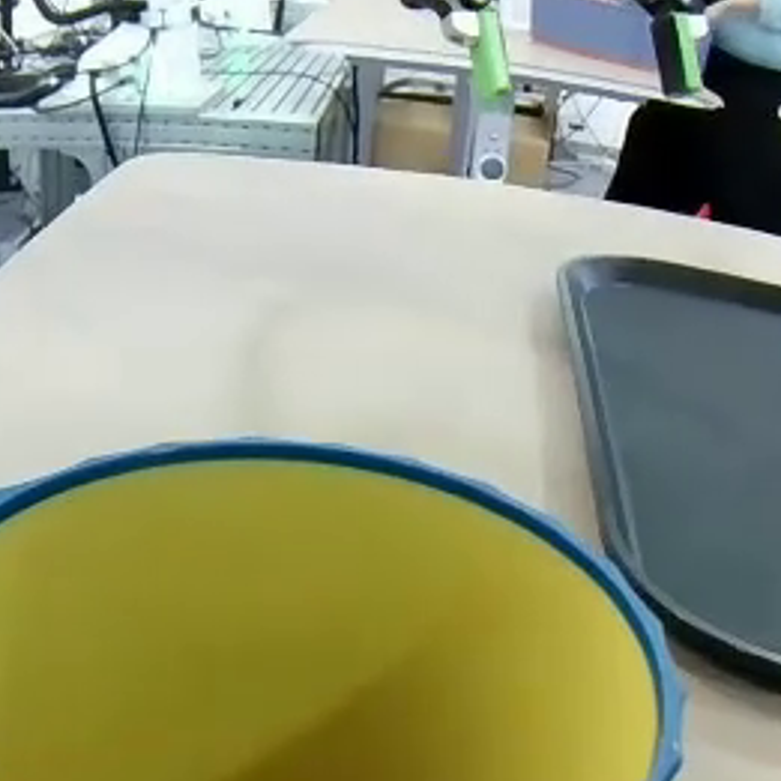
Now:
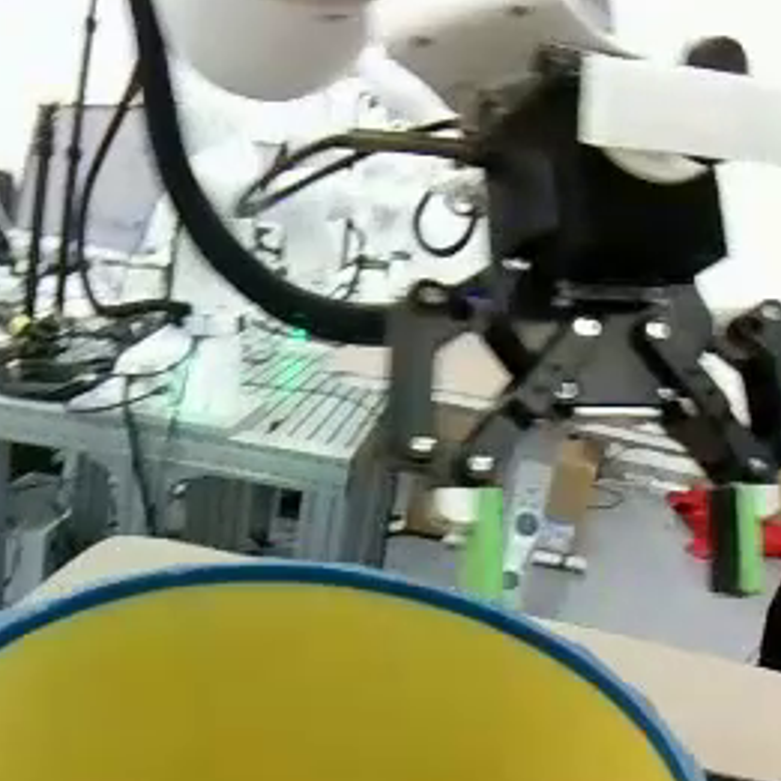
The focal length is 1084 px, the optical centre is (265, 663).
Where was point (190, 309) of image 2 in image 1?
[145, 5]
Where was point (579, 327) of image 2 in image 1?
out of view
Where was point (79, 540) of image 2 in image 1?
hidden
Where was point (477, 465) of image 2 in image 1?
out of view
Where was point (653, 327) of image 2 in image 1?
out of view
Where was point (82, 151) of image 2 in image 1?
out of view
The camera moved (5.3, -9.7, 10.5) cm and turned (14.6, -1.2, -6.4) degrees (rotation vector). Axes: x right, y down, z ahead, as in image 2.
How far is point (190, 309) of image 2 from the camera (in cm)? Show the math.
In image 1: (145, 5)
Lens distortion: too large to triangulate
Depth ~ 154.7 cm
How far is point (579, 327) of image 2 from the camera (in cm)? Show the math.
In image 1: out of view, so can't triangulate
Depth ~ 32.6 cm
